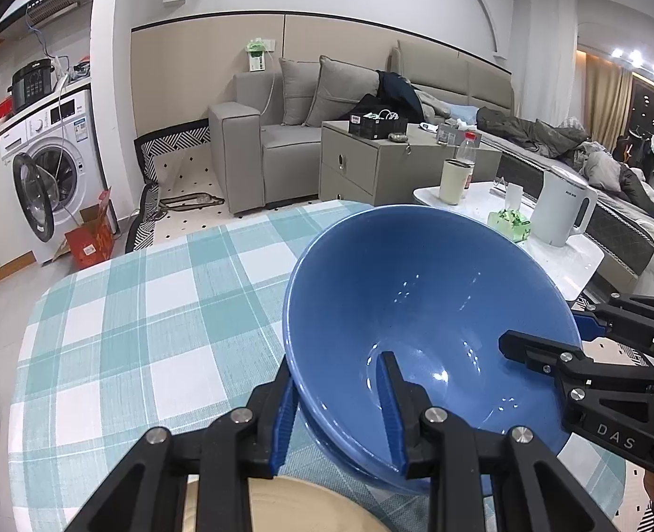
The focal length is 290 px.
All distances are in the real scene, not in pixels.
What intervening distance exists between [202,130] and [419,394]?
2082 mm

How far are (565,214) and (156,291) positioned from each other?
3.294ft

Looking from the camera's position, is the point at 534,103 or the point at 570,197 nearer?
the point at 570,197

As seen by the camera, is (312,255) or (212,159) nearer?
(312,255)

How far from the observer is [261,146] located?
128.3 cm

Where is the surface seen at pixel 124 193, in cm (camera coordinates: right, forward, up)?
(-109.6, 124.8, 40.6)

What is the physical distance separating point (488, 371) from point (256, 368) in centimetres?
21.5

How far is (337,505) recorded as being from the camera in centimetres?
14.3

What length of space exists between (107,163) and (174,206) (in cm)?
52.2

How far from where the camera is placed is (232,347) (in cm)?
29.3

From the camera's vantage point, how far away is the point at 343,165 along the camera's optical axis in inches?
41.76

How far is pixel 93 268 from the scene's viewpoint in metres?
0.388

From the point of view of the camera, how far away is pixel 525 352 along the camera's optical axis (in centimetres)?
12.8

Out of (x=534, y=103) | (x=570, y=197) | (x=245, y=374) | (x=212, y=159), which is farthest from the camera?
(x=534, y=103)

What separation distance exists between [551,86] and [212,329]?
12.085 feet

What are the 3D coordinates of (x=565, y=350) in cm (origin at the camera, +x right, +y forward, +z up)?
(12.3, 10.7, -4.2)

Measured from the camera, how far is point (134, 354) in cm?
27.1

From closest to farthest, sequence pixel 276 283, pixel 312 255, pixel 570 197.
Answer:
pixel 312 255
pixel 276 283
pixel 570 197

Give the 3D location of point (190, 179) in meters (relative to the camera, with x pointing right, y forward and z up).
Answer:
(-0.985, 1.854, 0.634)

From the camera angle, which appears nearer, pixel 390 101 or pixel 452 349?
pixel 452 349

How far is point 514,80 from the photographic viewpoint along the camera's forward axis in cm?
239.2

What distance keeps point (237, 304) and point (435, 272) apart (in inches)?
9.64

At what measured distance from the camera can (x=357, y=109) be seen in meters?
1.535
